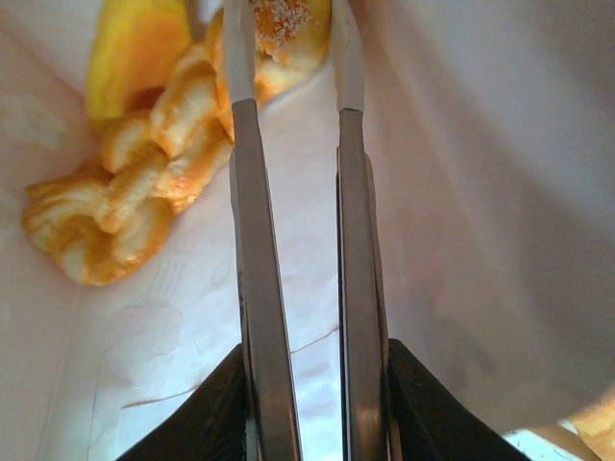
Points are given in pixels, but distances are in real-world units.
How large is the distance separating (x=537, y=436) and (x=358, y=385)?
0.22 meters

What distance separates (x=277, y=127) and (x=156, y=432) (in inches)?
9.11

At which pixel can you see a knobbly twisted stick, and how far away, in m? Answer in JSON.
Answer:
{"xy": [124, 202], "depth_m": 0.272}

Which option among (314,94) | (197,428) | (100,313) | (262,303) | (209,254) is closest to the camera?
(197,428)

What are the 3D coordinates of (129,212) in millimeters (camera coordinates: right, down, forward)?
(-133, -16, 275)

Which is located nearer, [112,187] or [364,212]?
[364,212]

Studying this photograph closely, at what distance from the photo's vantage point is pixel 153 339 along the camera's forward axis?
294 millimetres

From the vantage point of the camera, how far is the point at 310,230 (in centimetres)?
26.0

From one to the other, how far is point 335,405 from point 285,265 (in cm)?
10.4

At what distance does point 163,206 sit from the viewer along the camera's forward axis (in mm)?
277

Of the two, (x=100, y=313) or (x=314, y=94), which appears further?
(x=100, y=313)

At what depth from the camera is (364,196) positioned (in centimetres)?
9.7

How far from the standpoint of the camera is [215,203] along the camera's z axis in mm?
277

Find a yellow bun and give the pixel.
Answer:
(135,48)

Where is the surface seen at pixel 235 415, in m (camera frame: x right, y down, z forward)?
(-0.014, 0.035, 0.072)

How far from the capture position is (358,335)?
0.275 feet

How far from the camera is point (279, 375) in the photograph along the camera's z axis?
0.08m

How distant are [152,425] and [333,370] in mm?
157

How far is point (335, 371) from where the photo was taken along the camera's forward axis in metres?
0.26
